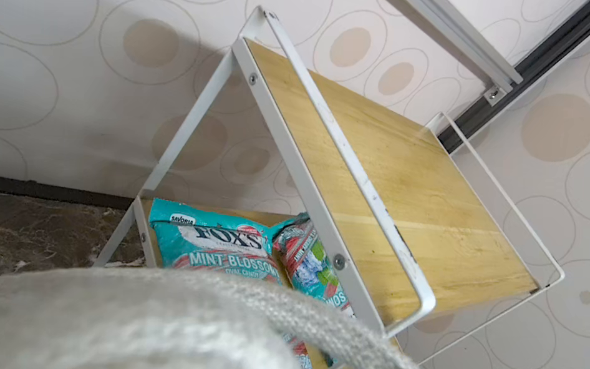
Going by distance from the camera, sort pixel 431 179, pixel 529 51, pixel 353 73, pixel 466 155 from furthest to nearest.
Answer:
pixel 466 155 > pixel 529 51 > pixel 353 73 > pixel 431 179

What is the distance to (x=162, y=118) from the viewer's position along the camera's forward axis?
537 mm

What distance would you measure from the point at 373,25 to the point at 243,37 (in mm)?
300

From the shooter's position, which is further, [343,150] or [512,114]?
[512,114]

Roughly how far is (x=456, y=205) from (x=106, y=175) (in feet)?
1.46

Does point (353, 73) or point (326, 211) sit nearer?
point (326, 211)

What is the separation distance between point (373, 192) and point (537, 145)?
598 millimetres

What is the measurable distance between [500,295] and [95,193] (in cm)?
49.6

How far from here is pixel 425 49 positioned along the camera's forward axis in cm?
60.1

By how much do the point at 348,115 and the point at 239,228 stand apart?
0.490 feet

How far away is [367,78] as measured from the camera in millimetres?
608

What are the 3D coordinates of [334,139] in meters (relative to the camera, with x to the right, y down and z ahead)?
(0.021, -0.022, 0.221)

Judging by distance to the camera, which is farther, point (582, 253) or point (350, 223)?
point (582, 253)

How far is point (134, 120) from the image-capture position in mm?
524

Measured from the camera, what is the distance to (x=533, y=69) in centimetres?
68.6

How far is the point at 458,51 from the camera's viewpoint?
0.63 m

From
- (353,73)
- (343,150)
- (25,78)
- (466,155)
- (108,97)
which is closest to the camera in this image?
(343,150)

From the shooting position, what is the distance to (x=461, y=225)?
35.5 centimetres

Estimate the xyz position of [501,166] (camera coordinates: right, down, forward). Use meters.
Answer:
(0.356, -0.028, 0.719)

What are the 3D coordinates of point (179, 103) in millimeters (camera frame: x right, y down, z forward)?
(-144, -94, 529)

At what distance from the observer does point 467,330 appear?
719mm

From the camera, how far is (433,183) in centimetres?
37.2

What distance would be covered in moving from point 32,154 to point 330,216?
1.437 feet
